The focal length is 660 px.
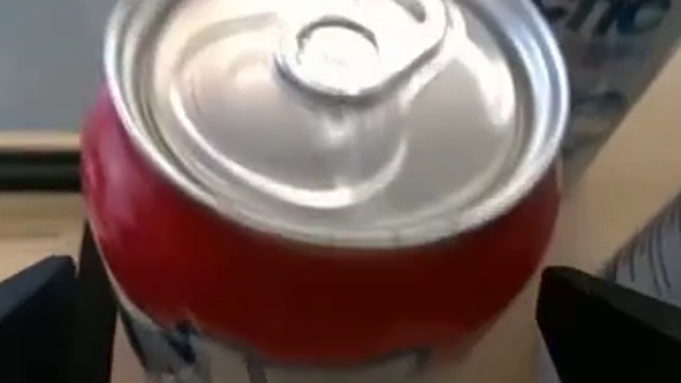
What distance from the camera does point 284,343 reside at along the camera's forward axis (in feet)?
0.247

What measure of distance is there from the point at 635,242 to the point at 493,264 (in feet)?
0.299

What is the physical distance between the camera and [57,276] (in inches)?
3.67

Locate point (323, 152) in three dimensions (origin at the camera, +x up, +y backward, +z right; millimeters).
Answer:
(4, -73, -2)

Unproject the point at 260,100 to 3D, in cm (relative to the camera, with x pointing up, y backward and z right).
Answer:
(1.1, -7.5, -0.9)

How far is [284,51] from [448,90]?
0.020 metres

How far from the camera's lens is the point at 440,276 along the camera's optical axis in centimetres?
7.4

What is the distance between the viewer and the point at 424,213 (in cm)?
7.1

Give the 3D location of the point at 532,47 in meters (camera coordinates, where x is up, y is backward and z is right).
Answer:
(0.018, -0.085, 0.024)

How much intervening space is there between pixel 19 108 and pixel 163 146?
1630 millimetres

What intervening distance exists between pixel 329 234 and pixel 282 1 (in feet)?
0.110

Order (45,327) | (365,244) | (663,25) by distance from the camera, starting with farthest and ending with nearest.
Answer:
1. (663,25)
2. (45,327)
3. (365,244)

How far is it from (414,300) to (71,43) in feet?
5.812

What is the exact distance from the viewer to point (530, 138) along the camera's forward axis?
0.078 metres

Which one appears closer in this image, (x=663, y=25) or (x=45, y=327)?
(x=45, y=327)

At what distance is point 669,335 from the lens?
0.278 feet

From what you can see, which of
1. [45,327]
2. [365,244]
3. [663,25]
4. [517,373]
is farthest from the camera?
[517,373]

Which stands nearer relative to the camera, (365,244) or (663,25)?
(365,244)

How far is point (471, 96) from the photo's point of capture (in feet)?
0.264

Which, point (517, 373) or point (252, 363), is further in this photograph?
point (517, 373)

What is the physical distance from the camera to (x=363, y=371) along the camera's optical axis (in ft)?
0.262

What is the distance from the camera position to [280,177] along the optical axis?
0.071 metres

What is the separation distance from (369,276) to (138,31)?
40mm
